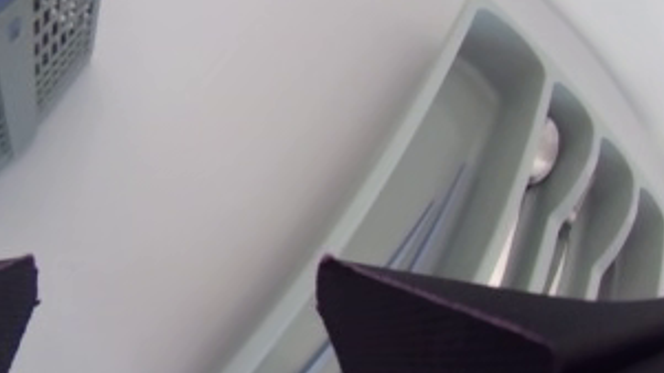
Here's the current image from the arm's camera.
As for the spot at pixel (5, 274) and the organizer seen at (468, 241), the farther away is the organizer seen at (468, 241).
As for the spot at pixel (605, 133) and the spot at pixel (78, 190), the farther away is the spot at pixel (605, 133).
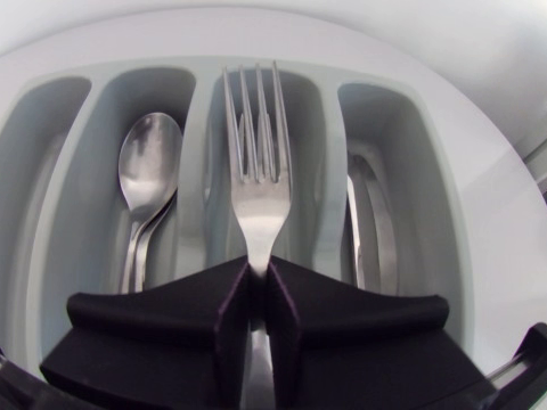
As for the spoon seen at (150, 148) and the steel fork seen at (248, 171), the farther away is the spoon.
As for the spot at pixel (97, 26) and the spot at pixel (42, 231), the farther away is the spot at pixel (97, 26).
